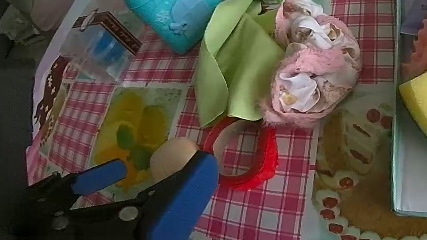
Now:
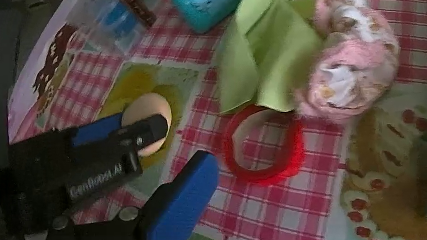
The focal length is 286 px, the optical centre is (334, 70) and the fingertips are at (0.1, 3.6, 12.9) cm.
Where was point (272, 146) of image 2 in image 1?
[248, 153]
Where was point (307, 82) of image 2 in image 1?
[270, 91]
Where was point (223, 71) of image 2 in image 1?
[199, 88]
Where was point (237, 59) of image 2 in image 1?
[209, 76]
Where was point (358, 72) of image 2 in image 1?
[318, 78]
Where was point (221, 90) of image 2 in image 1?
[199, 105]
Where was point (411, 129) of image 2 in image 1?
[377, 127]
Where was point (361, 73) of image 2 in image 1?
[321, 78]
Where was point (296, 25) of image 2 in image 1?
[259, 39]
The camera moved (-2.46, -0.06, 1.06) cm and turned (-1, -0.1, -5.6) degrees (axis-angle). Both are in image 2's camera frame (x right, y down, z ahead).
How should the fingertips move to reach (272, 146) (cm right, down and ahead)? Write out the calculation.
In image 1: (248, 153)
Lens distortion: too large to triangulate
Depth by eye ≈ 18.2 cm
Right of the camera ≈ -4.1 cm
Down from the camera ≈ 5.1 cm
From the fingertips = (right, down, depth) - fingertips = (-4.1, 5.1, 18.2) - (0.1, 3.6, 12.9) = (-4.2, 1.5, 5.3) cm
If I closed now, would that point be between the fingertips? no
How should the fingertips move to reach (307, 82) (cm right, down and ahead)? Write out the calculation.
In image 1: (270, 91)
Lens distortion: small
Corrected for the turn = (270, 91) rotated by (1, 0.1, 5.6) degrees = (269, 80)
Shift in x = 269 - 307 = -38 px
Pixels from centre = 269 - 334 = -65 px
Depth = (focal length * move right - pixels from centre * move ahead) / shift = (286 * (-2.46) - (-65) * 1.06) / (-38) = (-703.56 - (-68.9)) / (-38) = -634.66 / (-38) = 16.7 cm
Right of the camera = (x - centre x) * depth / focal length = (307 - 334) * 16.7 / 286 = -1.6 cm
Down from the camera = (y - centre y) * depth / focal length = (82 - 70) * 16.7 / 286 = 0.7 cm
From the fingertips = (right, down, depth) - fingertips = (-1.6, 0.7, 16.7) - (0.1, 3.6, 12.9) = (-1.7, -2.9, 3.8) cm
If I closed now, would that point be between the fingertips? no
